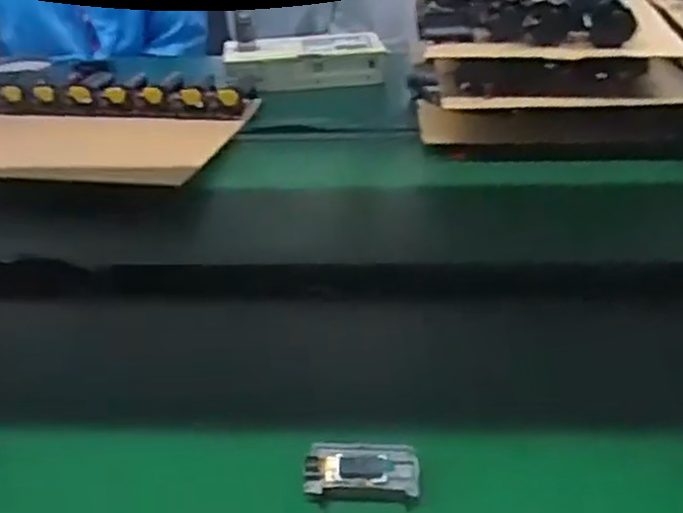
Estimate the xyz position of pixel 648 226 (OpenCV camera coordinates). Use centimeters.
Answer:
(30.8, -3.0, 77.6)

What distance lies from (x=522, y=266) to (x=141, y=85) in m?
0.569

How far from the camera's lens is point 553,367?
0.771 meters

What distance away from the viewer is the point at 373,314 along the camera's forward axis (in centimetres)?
82.5

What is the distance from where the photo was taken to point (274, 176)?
951 mm

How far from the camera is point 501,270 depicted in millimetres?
791

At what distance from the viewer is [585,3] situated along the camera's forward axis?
91.9 centimetres

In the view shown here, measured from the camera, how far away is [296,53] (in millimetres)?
1098

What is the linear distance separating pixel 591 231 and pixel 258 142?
0.411 metres

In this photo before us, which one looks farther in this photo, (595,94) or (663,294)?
(595,94)

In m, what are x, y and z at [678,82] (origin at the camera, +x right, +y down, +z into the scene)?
(0.395, -0.204, 0.904)

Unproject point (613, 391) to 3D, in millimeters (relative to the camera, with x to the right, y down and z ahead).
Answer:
(262, 129, 744)

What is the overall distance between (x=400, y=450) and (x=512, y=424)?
31.9 cm

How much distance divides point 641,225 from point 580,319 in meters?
0.115

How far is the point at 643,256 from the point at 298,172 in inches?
16.20

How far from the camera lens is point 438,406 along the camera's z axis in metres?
0.806

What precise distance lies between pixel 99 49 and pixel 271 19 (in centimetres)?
35.8

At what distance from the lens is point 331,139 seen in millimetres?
958

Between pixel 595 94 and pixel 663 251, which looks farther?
pixel 595 94

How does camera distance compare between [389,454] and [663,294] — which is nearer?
[389,454]

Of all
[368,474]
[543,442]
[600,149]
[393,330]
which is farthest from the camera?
[600,149]

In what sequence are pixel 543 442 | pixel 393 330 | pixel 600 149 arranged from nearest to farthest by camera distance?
pixel 543 442 < pixel 393 330 < pixel 600 149

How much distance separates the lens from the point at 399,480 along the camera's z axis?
0.481 m
